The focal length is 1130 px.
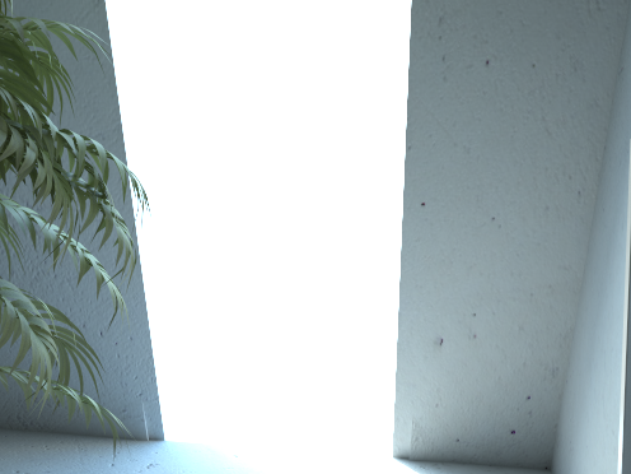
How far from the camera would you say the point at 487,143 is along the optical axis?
258 centimetres

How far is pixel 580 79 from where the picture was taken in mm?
2455

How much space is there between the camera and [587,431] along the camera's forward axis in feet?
8.78

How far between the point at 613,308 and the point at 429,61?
646mm

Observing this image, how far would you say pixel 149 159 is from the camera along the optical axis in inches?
116

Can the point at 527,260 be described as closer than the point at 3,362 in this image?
Yes

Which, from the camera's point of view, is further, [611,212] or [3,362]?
[3,362]

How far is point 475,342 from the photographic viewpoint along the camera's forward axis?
2976 mm

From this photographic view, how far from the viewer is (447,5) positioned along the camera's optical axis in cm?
237

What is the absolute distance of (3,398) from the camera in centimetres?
329

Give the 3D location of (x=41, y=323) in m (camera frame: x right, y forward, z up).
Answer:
(-0.35, 1.43, -0.11)

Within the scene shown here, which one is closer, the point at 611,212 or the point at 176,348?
the point at 611,212

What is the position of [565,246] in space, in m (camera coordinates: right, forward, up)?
(0.59, 2.75, -0.02)

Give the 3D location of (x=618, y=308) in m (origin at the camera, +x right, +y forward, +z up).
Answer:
(0.61, 2.35, -0.14)

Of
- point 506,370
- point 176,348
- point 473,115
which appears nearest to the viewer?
point 473,115

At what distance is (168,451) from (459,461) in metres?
0.83

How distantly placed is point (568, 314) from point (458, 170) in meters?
0.52

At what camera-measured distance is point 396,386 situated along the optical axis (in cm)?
311

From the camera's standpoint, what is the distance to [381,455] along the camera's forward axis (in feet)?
10.8

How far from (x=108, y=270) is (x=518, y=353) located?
3.56 ft

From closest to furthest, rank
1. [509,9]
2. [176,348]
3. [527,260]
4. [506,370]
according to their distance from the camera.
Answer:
[509,9], [527,260], [506,370], [176,348]

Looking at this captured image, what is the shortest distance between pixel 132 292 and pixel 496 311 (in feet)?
3.09

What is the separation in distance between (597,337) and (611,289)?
0.61 ft
